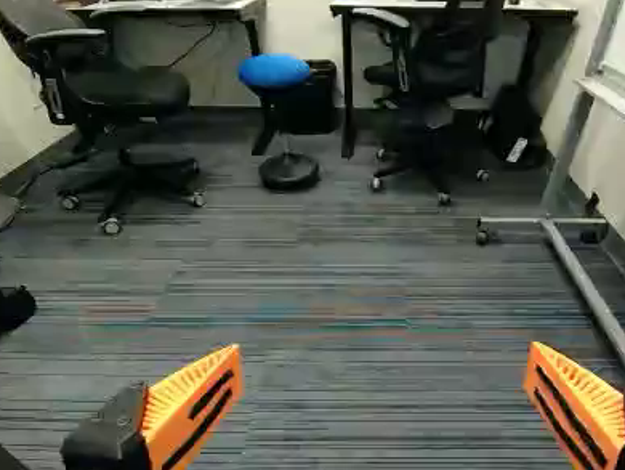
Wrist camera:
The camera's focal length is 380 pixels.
<question>Range to the point at column 484, row 295, in cm? Digits only.</question>
<answer>133</answer>
<question>how far is the point at column 580, row 32 from the point at column 542, row 174 in real life
Use cm. Digits only.</question>
<answer>70</answer>
<question>Estimate how far from the lens the point at column 486, row 169 is. Use cm. Digits only.</question>
<answer>215</answer>
